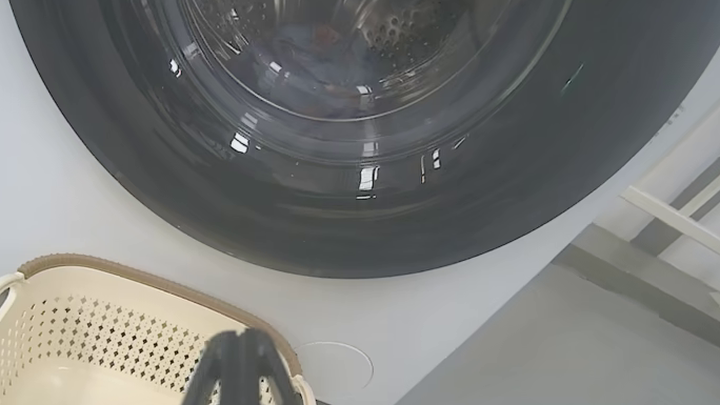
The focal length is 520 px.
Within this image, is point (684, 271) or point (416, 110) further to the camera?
point (684, 271)

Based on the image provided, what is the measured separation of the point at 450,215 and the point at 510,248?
100 millimetres

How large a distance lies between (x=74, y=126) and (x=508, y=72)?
0.328m

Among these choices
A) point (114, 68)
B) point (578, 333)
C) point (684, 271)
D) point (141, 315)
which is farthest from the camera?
point (684, 271)

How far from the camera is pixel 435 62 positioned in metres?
0.423

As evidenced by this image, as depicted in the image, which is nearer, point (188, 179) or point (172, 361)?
point (188, 179)

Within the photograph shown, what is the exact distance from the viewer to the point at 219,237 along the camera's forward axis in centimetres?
42.6

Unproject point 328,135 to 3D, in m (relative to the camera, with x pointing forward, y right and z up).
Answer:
(0.443, -0.027, 0.056)

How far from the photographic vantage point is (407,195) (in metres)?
0.428

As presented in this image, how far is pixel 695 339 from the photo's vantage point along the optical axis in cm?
150.1

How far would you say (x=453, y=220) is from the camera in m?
0.430

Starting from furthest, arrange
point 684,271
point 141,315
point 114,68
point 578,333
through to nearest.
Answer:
point 684,271 → point 578,333 → point 141,315 → point 114,68

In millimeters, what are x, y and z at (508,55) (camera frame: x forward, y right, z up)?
(408, 105, 105)

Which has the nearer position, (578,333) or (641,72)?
(641,72)

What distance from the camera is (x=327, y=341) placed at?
0.555 meters

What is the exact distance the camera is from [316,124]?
0.437 meters

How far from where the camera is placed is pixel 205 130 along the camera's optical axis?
39.6 centimetres

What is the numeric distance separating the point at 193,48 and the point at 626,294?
1422 millimetres

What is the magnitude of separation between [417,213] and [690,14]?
20.9cm

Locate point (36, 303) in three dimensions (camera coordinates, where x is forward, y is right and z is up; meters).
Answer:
(0.421, -0.297, -0.092)

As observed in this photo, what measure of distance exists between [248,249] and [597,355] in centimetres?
96.9

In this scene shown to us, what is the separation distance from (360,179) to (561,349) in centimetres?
82.2

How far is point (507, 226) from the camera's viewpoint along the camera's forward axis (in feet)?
1.420
